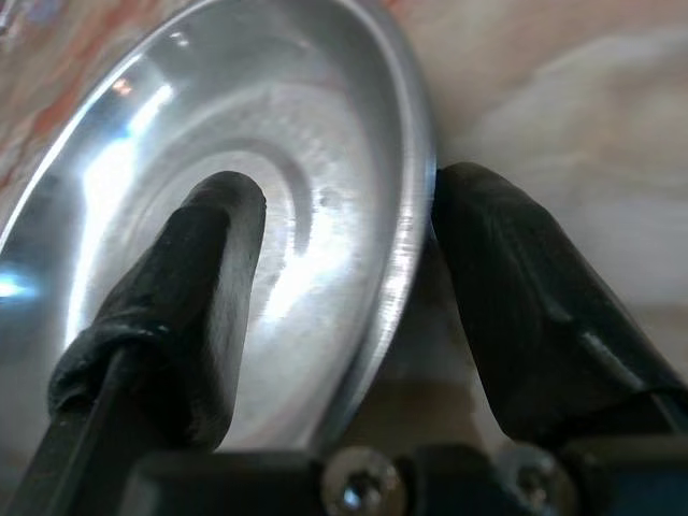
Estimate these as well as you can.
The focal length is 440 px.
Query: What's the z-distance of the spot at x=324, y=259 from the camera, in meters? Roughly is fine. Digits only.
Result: 0.13
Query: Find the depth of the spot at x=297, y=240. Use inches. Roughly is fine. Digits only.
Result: 5
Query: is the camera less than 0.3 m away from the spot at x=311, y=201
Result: yes
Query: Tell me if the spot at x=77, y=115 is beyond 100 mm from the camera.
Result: yes
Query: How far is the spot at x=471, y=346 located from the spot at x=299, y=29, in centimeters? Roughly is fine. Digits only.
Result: 12
